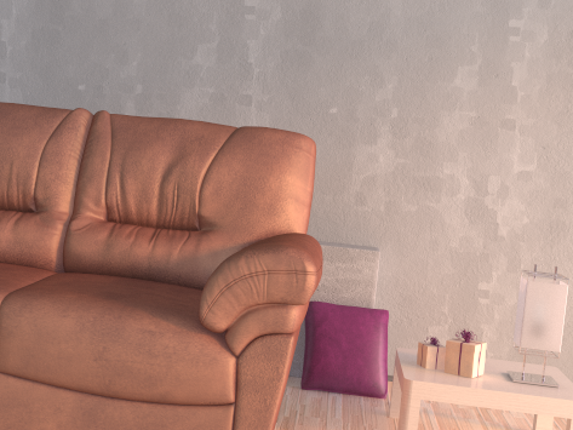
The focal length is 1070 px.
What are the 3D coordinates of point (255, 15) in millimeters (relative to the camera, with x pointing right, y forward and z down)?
(-130, 4388, -817)

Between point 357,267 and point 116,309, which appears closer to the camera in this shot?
point 116,309

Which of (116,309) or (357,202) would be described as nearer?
(116,309)

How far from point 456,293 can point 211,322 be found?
1926 mm

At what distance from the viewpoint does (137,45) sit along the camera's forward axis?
4418 millimetres

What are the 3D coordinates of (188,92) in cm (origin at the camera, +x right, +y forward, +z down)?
(-41, 442, -51)

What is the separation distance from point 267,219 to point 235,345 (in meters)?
0.75

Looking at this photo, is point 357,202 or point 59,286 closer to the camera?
point 59,286

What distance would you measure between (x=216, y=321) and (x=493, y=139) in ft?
6.66

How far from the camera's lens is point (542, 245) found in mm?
4380

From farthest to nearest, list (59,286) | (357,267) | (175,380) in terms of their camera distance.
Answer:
1. (357,267)
2. (59,286)
3. (175,380)

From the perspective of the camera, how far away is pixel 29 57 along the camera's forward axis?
14.6ft

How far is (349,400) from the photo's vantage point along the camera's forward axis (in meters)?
4.00

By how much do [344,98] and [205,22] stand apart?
65cm

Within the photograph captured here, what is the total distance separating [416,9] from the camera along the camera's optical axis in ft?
14.3

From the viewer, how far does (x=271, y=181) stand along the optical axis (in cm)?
340

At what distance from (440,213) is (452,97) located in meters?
0.47

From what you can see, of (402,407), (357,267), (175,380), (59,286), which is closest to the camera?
(175,380)

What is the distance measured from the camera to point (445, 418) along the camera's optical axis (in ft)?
12.8

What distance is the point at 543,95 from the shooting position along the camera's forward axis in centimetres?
435

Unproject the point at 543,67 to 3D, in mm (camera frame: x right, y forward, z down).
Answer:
(1005, 4339, -582)

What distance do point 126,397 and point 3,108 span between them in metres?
1.28

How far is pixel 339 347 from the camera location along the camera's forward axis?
4.11 metres
